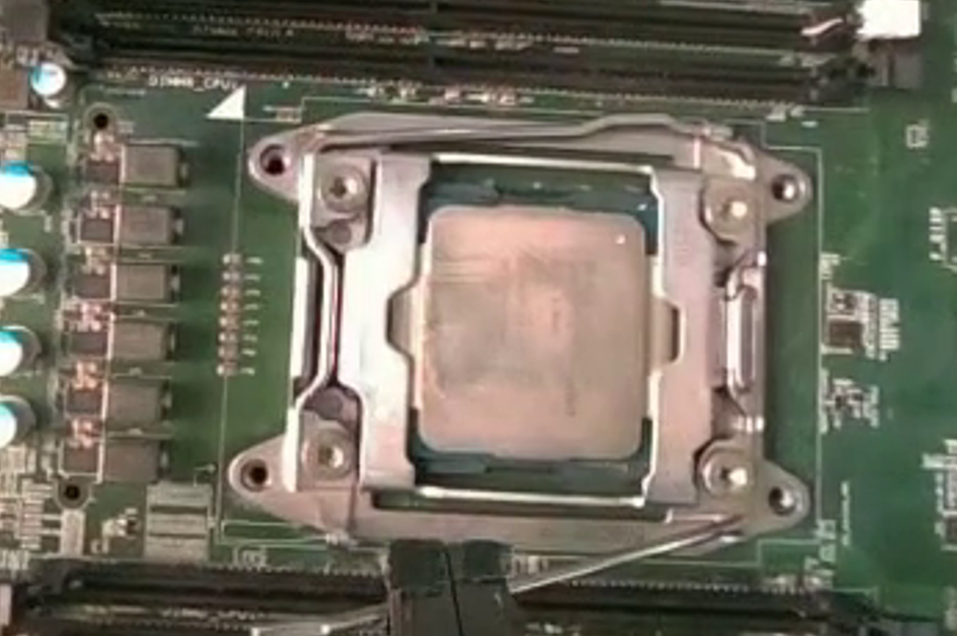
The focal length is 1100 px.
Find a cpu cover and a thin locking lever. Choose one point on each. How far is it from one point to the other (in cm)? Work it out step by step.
Cpu cover: at (731, 322), depth: about 19.3 cm
Thin locking lever: at (590, 568), depth: about 19.2 cm
Difference across the image: about 5.0 cm
Depth difference = 19.3 - 19.2 = 0.1 cm
Total distance = sqrt(difference across the image^2 + depth difference^2) = sqrt(5.0^2 + 0.1^2) = 5.0 cm
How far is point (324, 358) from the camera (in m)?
0.191
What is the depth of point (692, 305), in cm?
19.2
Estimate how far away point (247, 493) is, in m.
0.191
